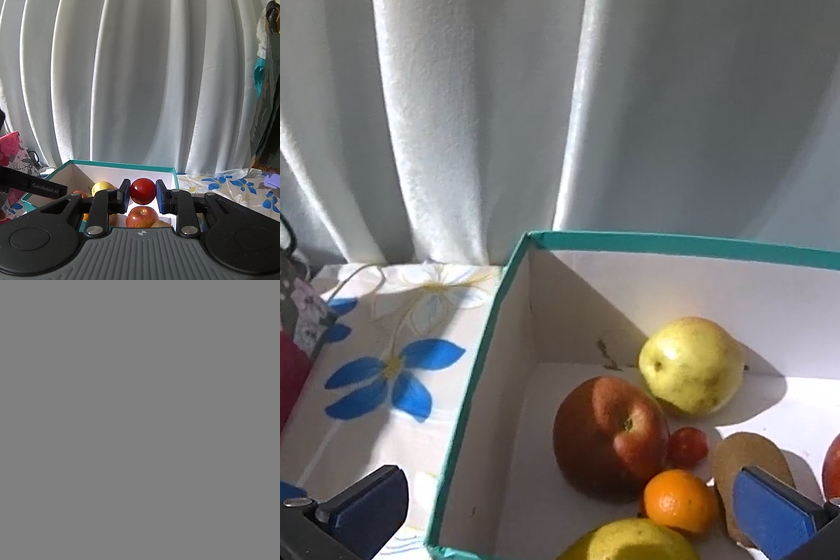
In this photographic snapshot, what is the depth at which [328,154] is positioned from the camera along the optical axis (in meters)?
0.418

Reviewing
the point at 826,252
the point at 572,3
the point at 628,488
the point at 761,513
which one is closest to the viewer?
the point at 761,513

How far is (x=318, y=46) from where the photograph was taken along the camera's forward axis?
0.370m

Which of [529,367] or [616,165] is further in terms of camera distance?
[616,165]

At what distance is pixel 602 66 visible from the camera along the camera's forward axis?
13.96 inches

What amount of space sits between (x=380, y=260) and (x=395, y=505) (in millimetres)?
403

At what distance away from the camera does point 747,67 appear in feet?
1.232

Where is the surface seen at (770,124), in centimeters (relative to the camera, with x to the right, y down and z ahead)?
(17.5, -13.5, 40.9)

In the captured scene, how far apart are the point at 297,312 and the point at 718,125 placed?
1.184ft

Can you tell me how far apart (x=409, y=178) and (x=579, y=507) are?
11.41 inches

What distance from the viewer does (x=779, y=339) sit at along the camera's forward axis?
13.26 inches

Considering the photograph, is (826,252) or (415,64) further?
(415,64)

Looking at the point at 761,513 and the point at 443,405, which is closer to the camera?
the point at 761,513

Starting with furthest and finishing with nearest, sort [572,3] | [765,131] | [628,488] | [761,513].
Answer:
[765,131], [572,3], [628,488], [761,513]

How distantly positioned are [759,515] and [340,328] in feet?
1.260

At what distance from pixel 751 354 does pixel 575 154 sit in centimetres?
19.7

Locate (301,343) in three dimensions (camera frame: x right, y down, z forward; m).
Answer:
(-0.195, 0.043, 0.364)

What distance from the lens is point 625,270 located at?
0.324 m

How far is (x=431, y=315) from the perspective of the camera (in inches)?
16.67

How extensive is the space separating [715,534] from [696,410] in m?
0.078

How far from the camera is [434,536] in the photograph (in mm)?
159

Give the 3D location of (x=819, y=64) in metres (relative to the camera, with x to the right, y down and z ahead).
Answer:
(0.211, -0.184, 0.375)

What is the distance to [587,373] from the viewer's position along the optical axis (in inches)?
14.37
